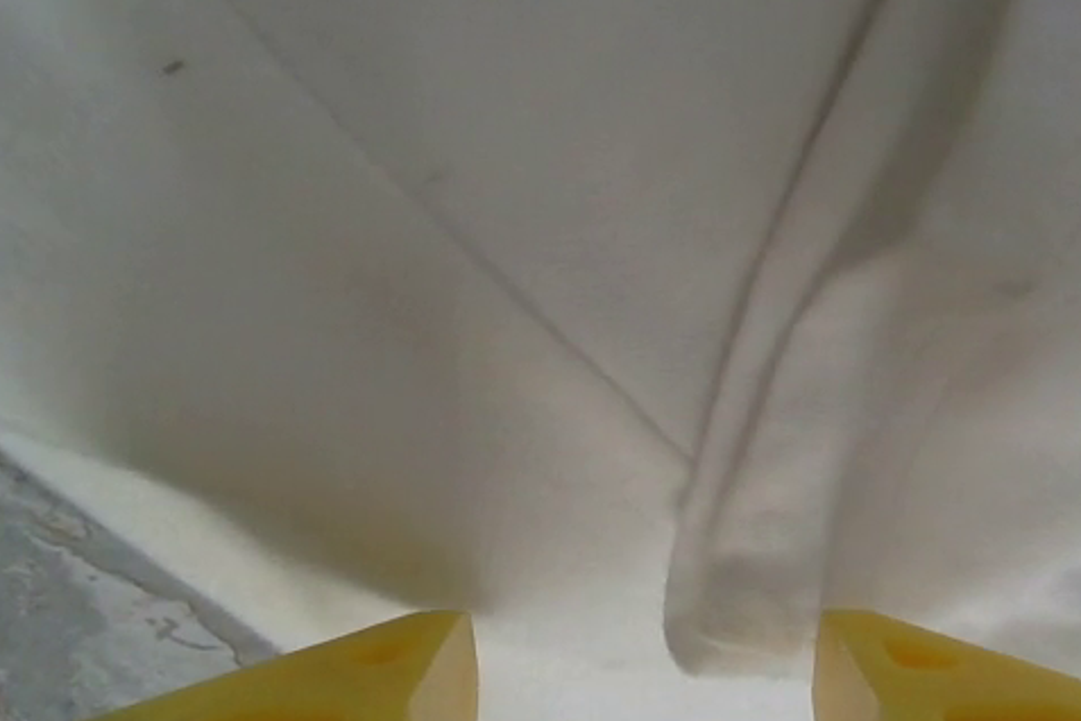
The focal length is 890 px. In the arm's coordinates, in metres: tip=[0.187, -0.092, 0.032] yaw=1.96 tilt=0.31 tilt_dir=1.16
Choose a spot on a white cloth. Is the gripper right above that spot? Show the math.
White cloth: at (365, 137)
Where the gripper would land: (603, 496)
Gap right in the image ≈ -0.019 m
Gap up in the image ≈ 0.051 m
Image right, in the arm's axes = (cos(yaw), sin(yaw)) = (cos(1.96), sin(1.96)) = (-0.379, 0.925)
Image up, in the arm's axes = (-sin(yaw), cos(yaw)) = (-0.925, -0.379)
Move = gap right × image right + gap up × image up = -0.019 × (-0.379, 0.925) + 0.051 × (-0.925, -0.379) = (-0.040, -0.037) m
Goal = tip + move = (0.187, -0.092) + (-0.040, -0.037) = (0.147, -0.129) m
Length of the move = √((-0.040)² + (-0.037)²) = 0.054 m
Lined up (within 0.02 m)? 0.054 ≥ 0.02, so no
